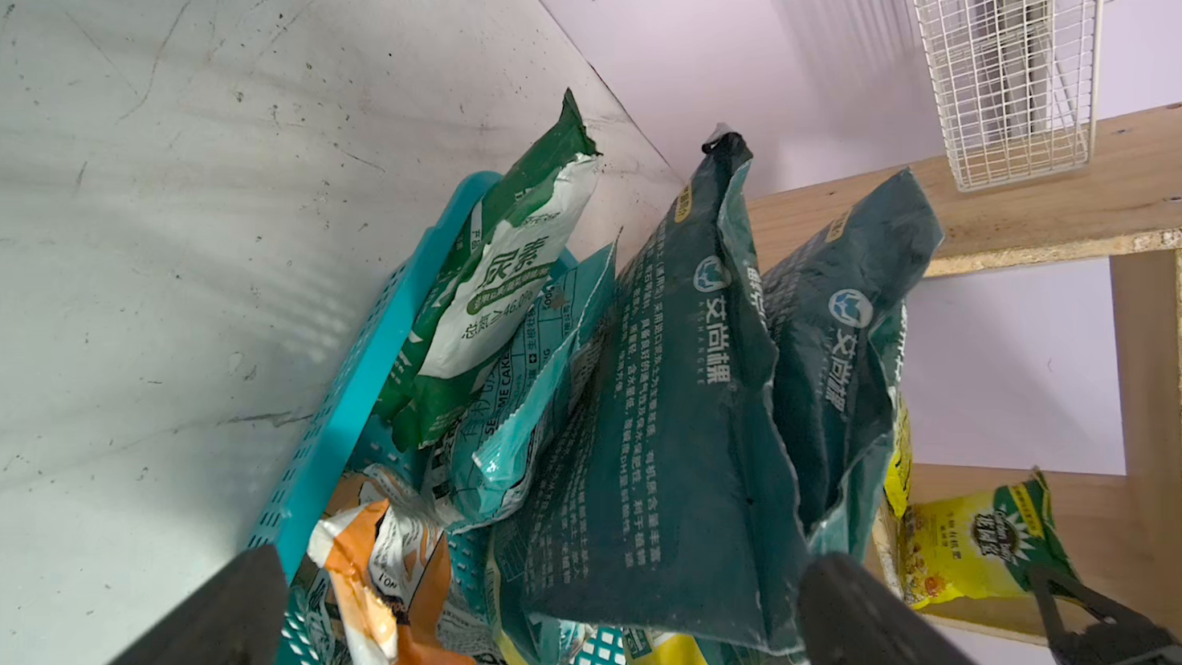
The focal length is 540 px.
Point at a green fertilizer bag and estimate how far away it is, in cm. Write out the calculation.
Pixel: (438, 387)
Edge pixels: (398, 445), (581, 116)
Size in pixels = √((581 − 398)² + (445 − 116)²) = 376 px
Real size ≈ 21.1 cm
Distance = focal length × real size / size in pixels = 540 × 21.1 / 376 = 30.3 cm
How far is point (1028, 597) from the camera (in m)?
0.503
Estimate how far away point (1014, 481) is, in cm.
62.8
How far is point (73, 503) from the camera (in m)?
0.237
